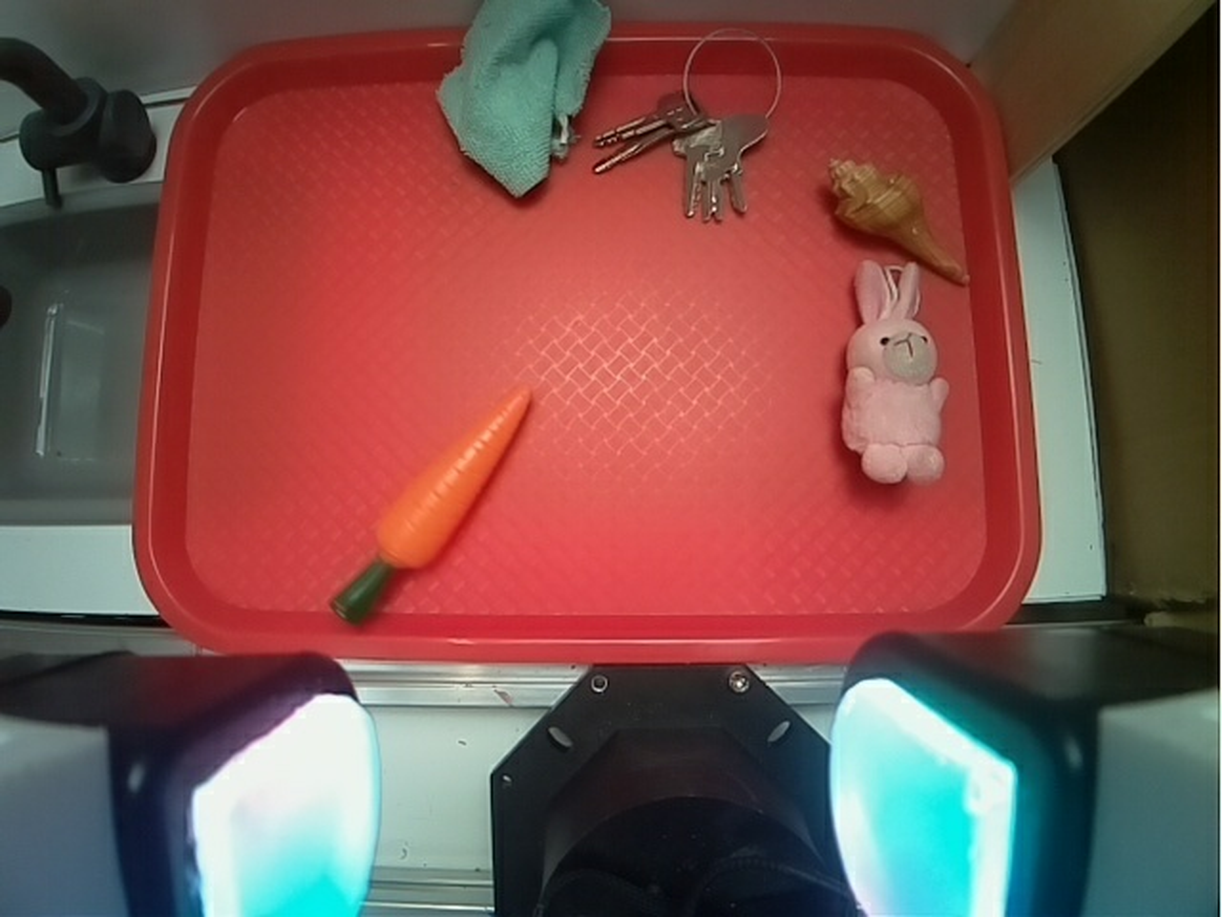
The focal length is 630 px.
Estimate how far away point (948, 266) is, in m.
0.294
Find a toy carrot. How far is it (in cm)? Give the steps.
Location: (443, 499)
Endpoints: (340, 617), (530, 395)
Apparent size = √((530 − 340)² + (617 − 395)²) = 292 px
Actual size ≈ 13.3 cm
Depth = focal length × actual size / apparent size = 630 × 13.3 / 292 = 28.7 cm
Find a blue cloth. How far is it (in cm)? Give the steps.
Location: (522, 81)
Endpoints: (461, 64), (582, 107)
Apparent size = √((582 − 461)² + (107 − 64)²) = 128 px
Actual size ≈ 6.2 cm
Depth = focal length × actual size / apparent size = 630 × 6.2 / 128 = 30.5 cm
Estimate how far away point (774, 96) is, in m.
0.309
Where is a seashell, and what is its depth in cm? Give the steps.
Location: (890, 209)
Endpoints: (888, 242), (917, 188)
Apparent size = √((917 − 888)² + (242 − 188)²) = 61 px
Actual size ≈ 2.7 cm
Depth = focal length × actual size / apparent size = 630 × 2.7 / 61 = 27.9 cm
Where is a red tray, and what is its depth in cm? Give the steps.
Location: (573, 593)
Endpoints: (147, 344), (1022, 344)
Apparent size = 1022 − 147 = 875 px
Actual size ≈ 41.7 cm
Depth = focal length × actual size / apparent size = 630 × 41.7 / 875 = 30.0 cm
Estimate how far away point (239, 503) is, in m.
0.304
